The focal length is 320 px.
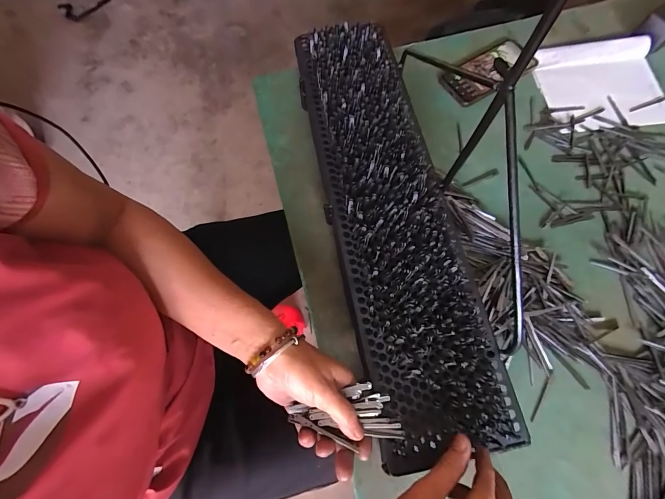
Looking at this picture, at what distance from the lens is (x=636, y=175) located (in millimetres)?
494

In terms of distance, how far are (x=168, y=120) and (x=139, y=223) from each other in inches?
50.38

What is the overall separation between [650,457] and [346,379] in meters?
0.363

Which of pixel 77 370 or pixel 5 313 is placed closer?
pixel 5 313

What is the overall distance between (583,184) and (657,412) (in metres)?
0.312

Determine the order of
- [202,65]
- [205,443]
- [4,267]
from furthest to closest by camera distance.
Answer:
[202,65], [205,443], [4,267]

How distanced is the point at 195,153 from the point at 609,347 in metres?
1.381

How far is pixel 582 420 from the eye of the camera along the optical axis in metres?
0.378

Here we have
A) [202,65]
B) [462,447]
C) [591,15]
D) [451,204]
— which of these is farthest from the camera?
[202,65]

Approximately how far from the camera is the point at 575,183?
49.3 cm

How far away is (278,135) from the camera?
54.4 centimetres

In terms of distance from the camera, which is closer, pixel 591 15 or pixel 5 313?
pixel 5 313

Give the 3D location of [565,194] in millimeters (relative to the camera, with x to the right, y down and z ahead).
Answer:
(351, -83, 487)

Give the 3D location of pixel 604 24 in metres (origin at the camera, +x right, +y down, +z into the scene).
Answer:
(0.527, -0.437, 0.628)

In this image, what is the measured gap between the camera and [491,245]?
1.482ft

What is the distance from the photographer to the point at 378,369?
34.0 cm

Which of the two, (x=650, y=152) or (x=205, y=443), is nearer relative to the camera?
(x=205, y=443)

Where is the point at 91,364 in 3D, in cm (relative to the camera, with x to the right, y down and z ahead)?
(-16.6, 7.9, 22.2)

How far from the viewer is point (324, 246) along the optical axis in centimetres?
46.2

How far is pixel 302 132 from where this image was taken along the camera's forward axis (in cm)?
53.0

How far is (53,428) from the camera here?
19.9cm

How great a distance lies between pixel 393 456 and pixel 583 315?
1.001ft

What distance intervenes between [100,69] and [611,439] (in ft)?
6.838
